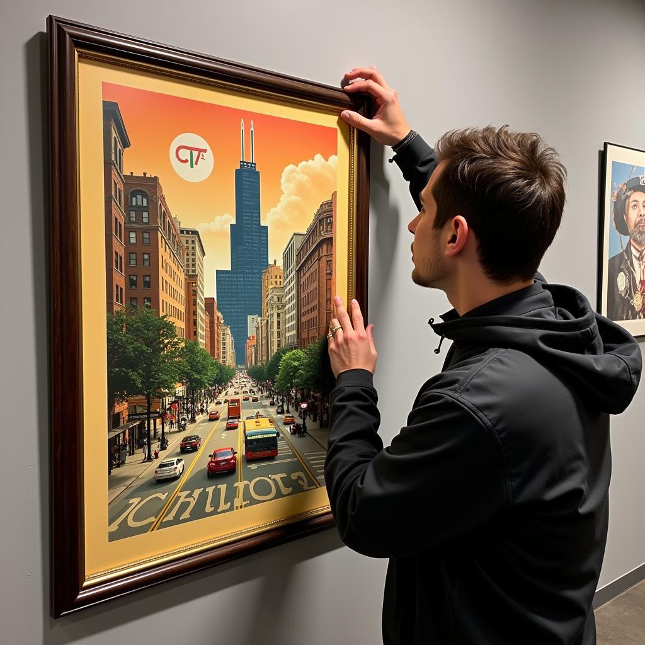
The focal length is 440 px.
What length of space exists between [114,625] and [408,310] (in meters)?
1.05

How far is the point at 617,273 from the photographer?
6.37 ft

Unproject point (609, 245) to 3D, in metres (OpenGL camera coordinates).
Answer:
(1.24, 0.33, -1.89)

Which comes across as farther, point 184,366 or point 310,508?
point 310,508

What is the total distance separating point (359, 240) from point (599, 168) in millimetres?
1339

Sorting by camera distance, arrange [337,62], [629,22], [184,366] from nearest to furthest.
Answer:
[184,366]
[337,62]
[629,22]

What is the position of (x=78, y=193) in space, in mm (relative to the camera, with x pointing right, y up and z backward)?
(-449, 237, -803)

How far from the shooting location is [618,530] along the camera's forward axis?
81.1 inches

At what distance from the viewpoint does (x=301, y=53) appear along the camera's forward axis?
1.06m

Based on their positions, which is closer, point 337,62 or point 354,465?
point 354,465

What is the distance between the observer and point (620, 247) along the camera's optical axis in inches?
76.2

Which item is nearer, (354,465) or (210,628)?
(354,465)

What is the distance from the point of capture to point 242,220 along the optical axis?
99 centimetres

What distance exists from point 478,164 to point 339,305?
47 centimetres

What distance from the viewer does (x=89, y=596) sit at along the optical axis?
2.82 ft

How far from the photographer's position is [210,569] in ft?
3.36

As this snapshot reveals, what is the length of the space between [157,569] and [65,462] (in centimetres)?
32

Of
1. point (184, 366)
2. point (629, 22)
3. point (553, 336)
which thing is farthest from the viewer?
point (629, 22)

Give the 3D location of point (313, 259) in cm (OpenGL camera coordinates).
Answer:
(-2, 16, -111)

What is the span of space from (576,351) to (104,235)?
36.5 inches

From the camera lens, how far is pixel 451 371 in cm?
79

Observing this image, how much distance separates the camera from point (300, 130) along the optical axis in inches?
41.7

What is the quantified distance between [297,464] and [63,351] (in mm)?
613
